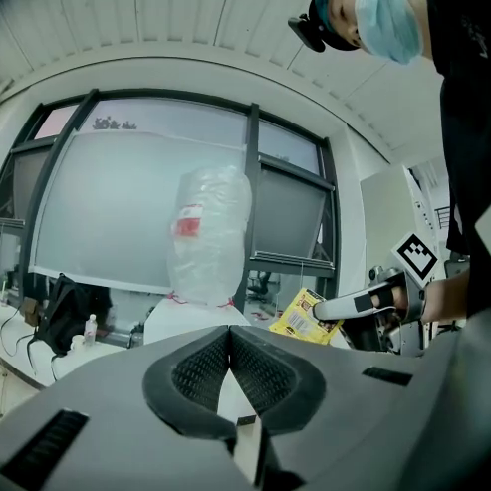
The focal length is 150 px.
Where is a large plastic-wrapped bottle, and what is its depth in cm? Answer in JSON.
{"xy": [205, 261], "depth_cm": 41.6}
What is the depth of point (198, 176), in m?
0.459
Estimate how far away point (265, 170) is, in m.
1.237
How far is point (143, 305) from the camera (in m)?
1.107
